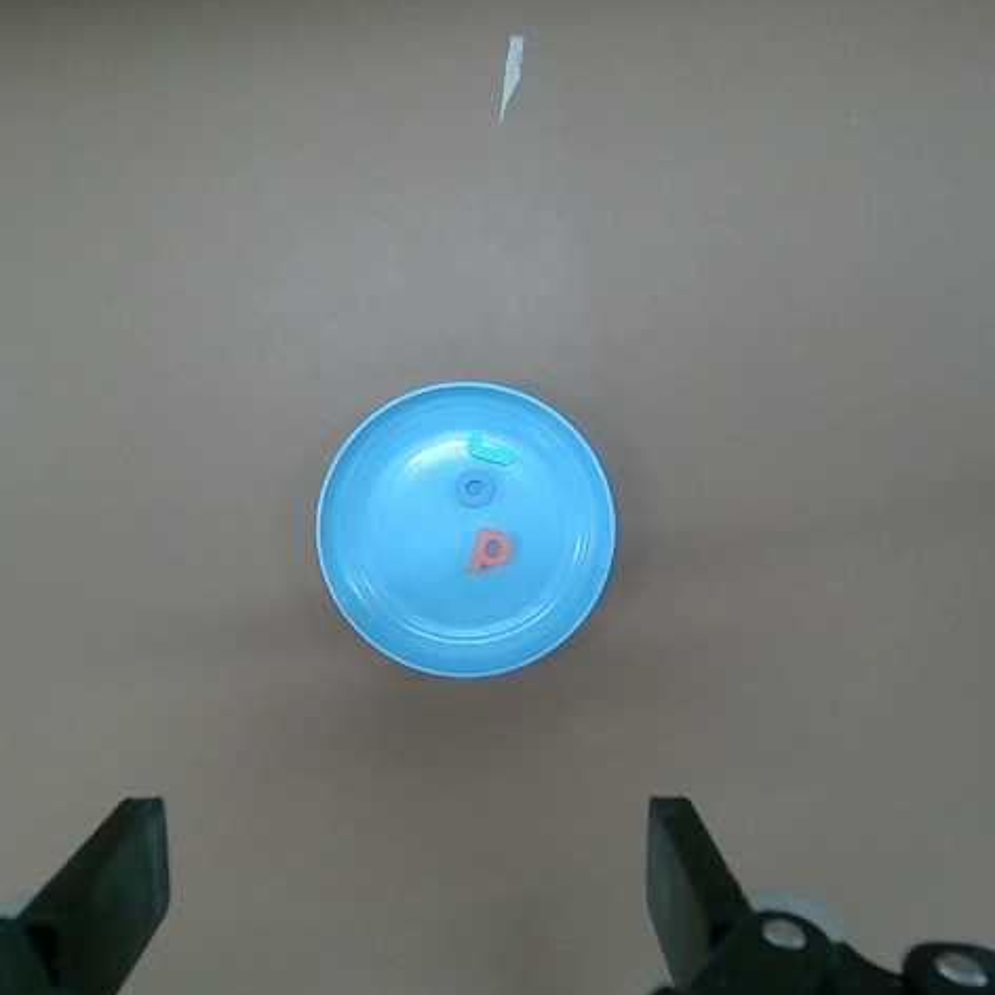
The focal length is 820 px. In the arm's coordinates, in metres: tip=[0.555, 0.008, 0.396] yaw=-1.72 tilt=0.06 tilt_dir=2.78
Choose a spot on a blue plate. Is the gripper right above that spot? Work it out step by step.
Blue plate: pixel (466, 509)
Where the gripper would land: (454, 511)
Error right in the picture ≈ 0.009 m
Error up in the picture ≈ 0.001 m
Picture right, in the arm's axes = (cos(yaw), sin(yaw)) = (cos(-1.72), sin(-1.72)) = (-0.149, -0.989)
Picture up, in the arm's axes = (-sin(yaw), cos(yaw)) = (0.989, -0.149)
Move = error right × picture right + error up × picture up = 0.009 × (-0.149, -0.989) + 0.001 × (0.989, -0.149) = (0.000, -0.009) m
Target = tip + move = (0.555, 0.008) + (0.000, -0.009) = (0.555, -0.001) m
Distance to move = √(0.000² + (-0.009)²) = 0.009 m
Lined up (within 0.02 m)? 0.009 < 0.02, so yes
